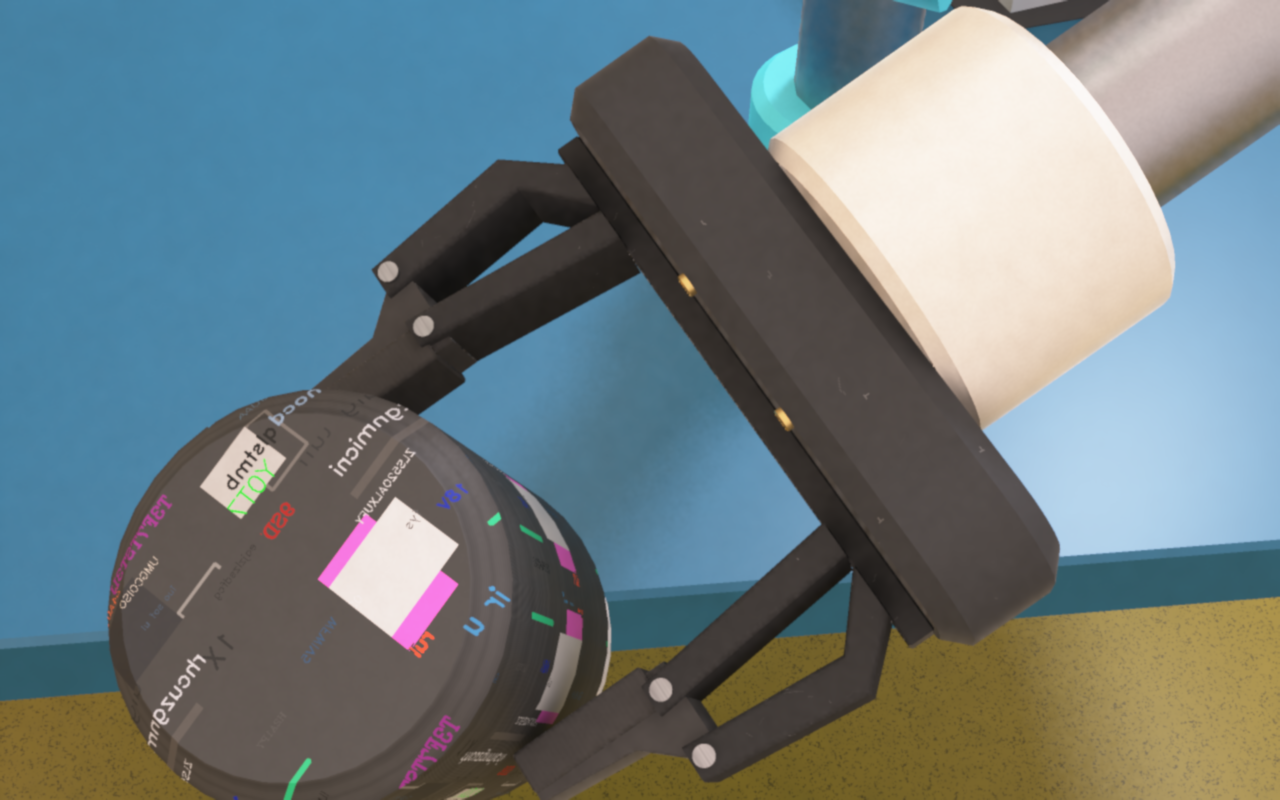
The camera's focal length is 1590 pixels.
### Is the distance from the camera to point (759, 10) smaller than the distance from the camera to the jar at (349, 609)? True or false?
false

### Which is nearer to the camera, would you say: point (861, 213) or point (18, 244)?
point (861, 213)

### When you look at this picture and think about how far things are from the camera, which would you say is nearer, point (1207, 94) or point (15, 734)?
point (1207, 94)

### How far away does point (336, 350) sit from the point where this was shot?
51.9 cm

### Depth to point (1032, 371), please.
31.1 cm

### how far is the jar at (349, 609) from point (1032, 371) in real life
13.8 cm

